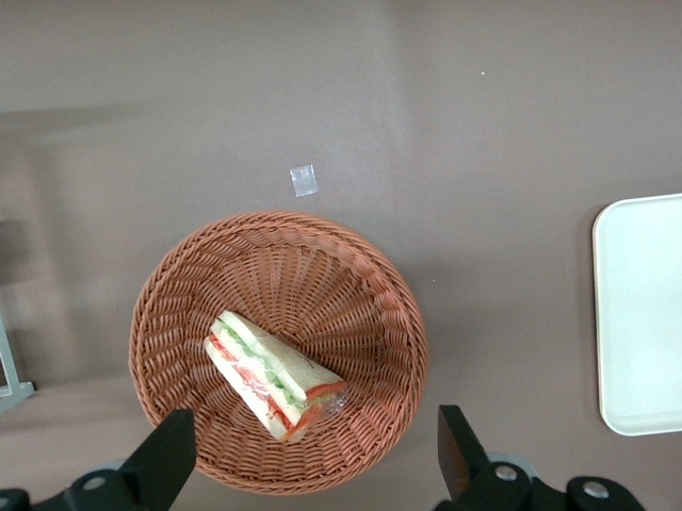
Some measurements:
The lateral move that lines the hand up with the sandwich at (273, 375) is 0.049 metres to the left.
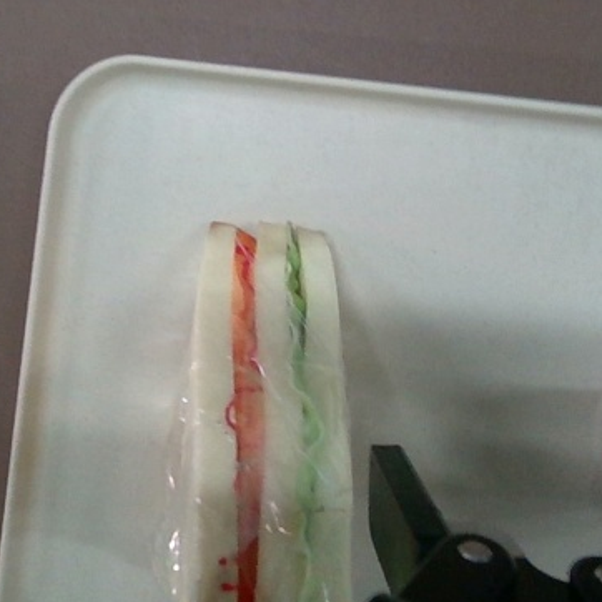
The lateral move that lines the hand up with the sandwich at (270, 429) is 0.026 metres to the right.
